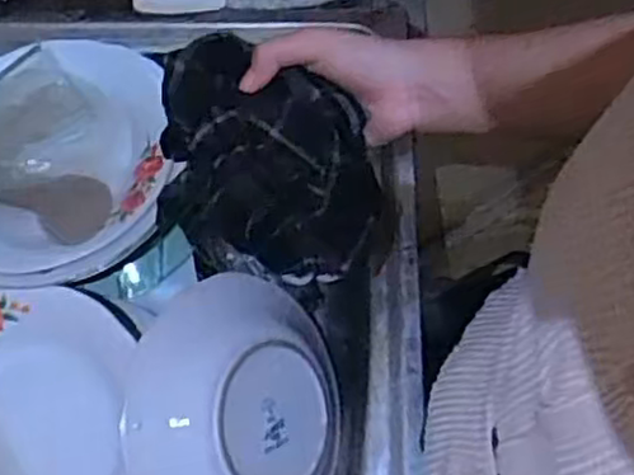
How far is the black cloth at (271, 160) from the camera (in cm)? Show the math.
Edges: (233, 33), (233, 271)
Physical size: about 15.0 cm
Size in pixels = 271 - 33 = 238 px
Focal length: about 870 px
Depth = focal length * physical size / size in pixels = 870 * 15.0 / 238 = 54.8 cm
